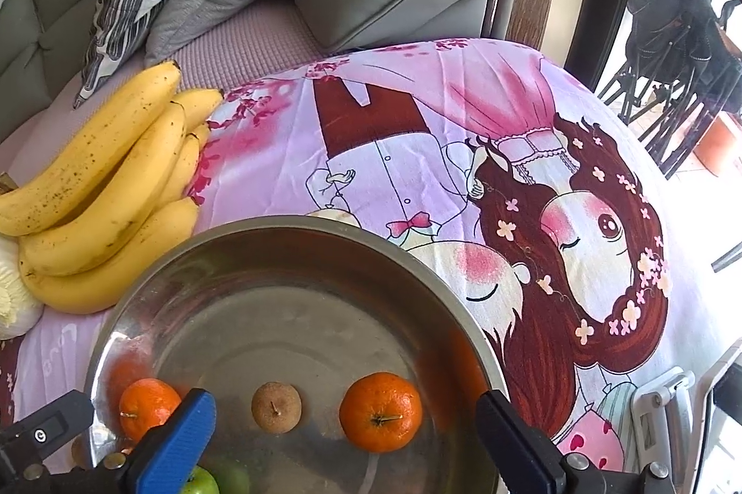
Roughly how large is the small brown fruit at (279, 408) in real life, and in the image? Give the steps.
Real size ≈ 2.4 cm
Endpoints: (251, 408), (301, 408)
Size in the image = 301 - 251 = 50 px
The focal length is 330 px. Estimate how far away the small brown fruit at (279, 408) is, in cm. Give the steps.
Distance from the camera = focal length * real size / size in the image = 330 * 2.4 / 50 = 15.8 cm
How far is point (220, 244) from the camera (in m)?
0.171
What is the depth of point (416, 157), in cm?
21.2
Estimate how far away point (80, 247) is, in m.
0.164
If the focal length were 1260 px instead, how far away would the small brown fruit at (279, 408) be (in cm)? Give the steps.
Distance from the camera = focal length * real size / size in the image = 1260 * 2.4 / 50 = 60.5 cm
